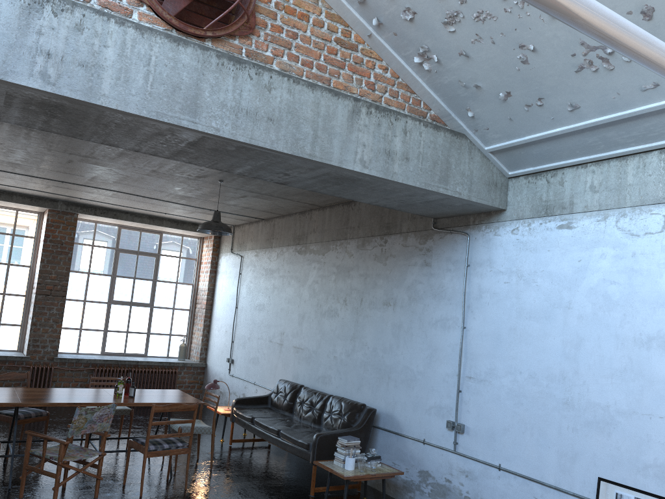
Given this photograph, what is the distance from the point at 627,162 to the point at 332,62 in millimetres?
2755

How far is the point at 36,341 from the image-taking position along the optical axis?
438 inches

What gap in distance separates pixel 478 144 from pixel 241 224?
285 inches

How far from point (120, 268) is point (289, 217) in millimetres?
4689

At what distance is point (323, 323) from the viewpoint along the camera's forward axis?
29.4ft

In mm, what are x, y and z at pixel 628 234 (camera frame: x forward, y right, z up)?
(4976, 2561, 132)

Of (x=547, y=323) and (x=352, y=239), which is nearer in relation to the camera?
(x=547, y=323)

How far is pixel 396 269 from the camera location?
25.0ft

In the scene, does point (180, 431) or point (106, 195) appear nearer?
point (180, 431)

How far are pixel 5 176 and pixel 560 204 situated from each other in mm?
8505

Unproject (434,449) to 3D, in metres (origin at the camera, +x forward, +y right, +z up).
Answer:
(6.56, 1.17, -2.28)

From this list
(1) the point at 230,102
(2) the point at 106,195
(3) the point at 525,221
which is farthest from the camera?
(2) the point at 106,195

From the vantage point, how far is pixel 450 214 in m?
6.72

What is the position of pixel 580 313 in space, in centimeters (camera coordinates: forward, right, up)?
(526, 226, -58)

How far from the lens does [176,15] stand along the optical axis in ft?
15.4

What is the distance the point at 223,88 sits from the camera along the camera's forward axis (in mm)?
4485

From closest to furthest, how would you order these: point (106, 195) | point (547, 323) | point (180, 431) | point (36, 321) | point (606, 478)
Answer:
point (606, 478), point (547, 323), point (180, 431), point (106, 195), point (36, 321)

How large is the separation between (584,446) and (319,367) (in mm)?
4537

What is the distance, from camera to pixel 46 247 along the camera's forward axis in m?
11.3

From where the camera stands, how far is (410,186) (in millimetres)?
5530

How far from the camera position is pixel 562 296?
17.8 feet

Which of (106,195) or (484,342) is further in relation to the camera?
(106,195)

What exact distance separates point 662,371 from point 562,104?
2342mm
